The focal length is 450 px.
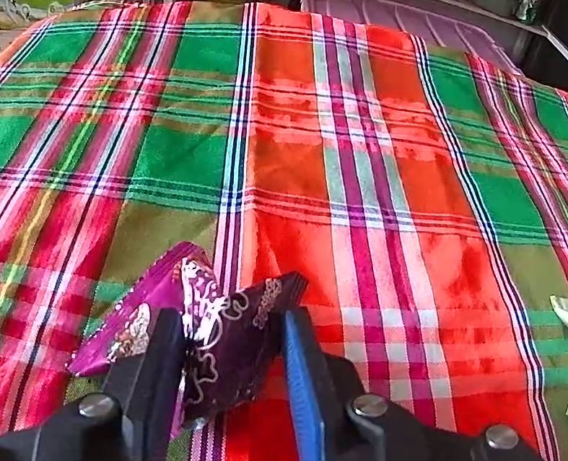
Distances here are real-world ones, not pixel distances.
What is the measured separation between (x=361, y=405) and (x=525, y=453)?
3.2cm

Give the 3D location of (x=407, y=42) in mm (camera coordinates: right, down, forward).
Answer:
(100, -145, 318)

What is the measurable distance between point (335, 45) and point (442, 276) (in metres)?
0.190

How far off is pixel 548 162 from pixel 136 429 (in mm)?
315

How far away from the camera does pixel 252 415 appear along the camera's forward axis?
0.135m

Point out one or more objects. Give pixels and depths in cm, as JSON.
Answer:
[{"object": "plaid tablecloth", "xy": [309, 158], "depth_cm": 22.7}, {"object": "purple snack wrapper", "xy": [219, 335], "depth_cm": 10.2}]

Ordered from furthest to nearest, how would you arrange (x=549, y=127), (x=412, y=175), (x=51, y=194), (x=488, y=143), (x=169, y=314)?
(x=549, y=127) → (x=488, y=143) → (x=412, y=175) → (x=51, y=194) → (x=169, y=314)

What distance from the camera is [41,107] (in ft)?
0.708

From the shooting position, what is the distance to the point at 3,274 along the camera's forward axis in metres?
0.144

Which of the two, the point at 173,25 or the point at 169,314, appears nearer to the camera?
the point at 169,314

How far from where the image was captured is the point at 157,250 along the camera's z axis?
17.0cm

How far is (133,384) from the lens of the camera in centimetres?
7.9

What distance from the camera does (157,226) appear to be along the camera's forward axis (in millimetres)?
178

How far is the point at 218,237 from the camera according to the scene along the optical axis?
18.1 cm

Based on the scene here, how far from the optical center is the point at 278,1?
108.1cm

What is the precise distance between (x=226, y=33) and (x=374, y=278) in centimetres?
20.6

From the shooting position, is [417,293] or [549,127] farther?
[549,127]

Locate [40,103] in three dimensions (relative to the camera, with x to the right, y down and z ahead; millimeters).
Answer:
(-138, -72, 218)
